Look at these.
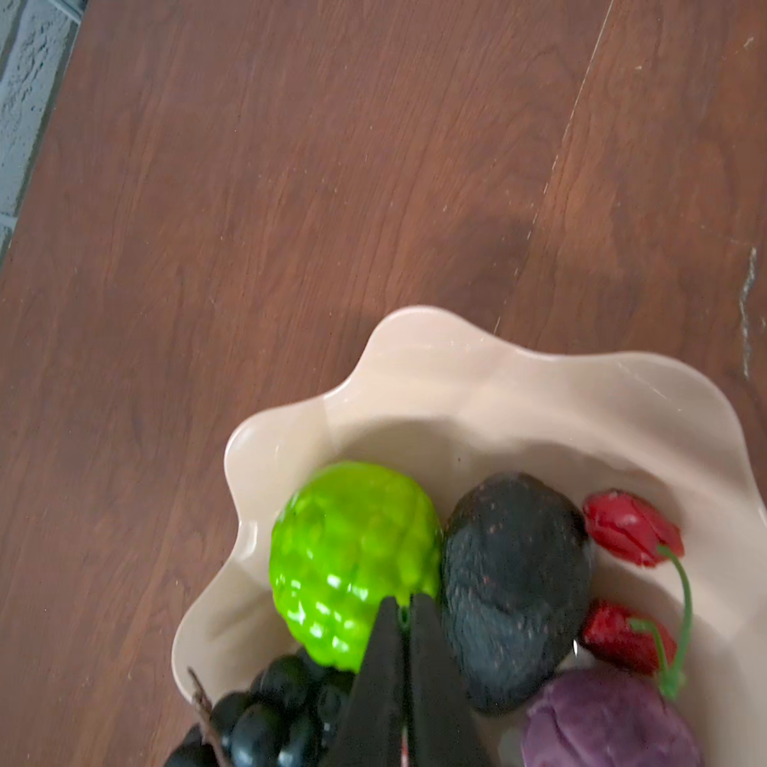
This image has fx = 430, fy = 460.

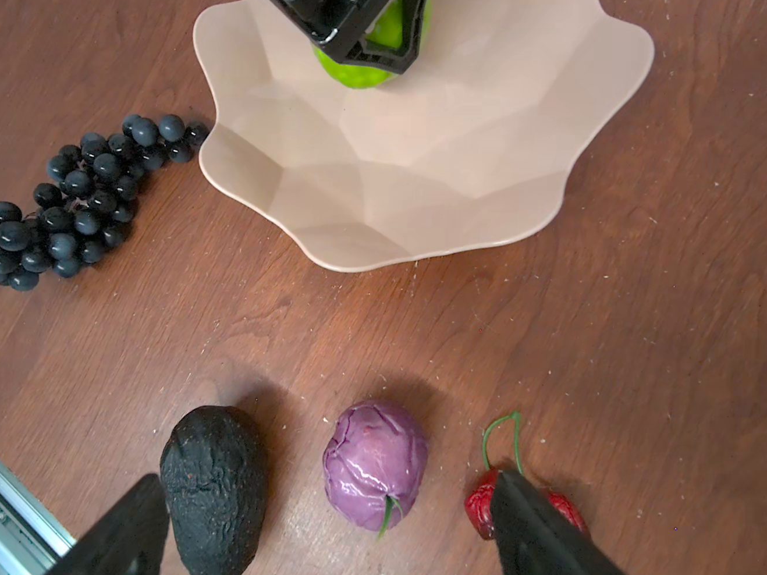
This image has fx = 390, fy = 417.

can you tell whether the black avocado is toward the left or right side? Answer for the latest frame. left
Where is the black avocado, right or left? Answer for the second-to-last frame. right
